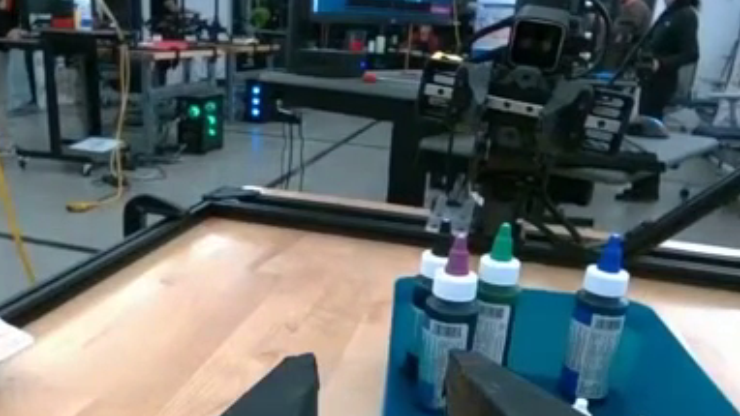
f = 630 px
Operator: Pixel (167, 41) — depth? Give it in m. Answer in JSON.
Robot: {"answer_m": 3.621}
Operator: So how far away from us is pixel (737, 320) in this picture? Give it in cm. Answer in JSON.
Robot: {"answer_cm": 60.9}
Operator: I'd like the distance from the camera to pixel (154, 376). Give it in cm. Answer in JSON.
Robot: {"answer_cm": 42.4}
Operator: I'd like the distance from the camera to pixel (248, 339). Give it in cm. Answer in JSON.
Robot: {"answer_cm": 48.9}
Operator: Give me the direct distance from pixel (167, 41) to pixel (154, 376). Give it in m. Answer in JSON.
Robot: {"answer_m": 3.527}
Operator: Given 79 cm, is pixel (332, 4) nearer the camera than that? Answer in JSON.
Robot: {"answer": false}
